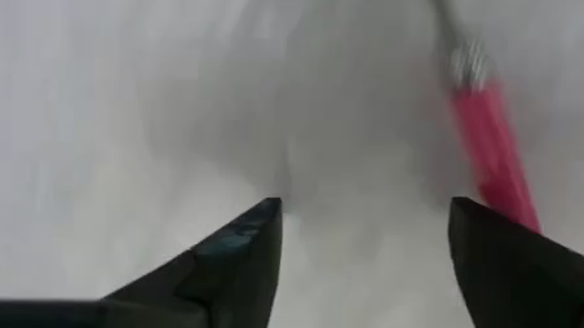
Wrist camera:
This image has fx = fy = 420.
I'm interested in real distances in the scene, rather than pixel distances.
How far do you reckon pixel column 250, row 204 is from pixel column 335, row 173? Pixel column 250, row 204 and pixel column 335, row 173 are 2.3 centimetres apart.
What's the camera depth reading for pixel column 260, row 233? From the viewpoint of this photo, pixel column 260, row 233 is 8.5 centimetres away.
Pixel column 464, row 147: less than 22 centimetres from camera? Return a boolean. true
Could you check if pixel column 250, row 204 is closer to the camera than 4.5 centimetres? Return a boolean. false
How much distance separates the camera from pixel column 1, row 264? The estimated depth of pixel column 1, row 264 from the camera is 12.1 centimetres.
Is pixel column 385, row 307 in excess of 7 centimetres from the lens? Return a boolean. true
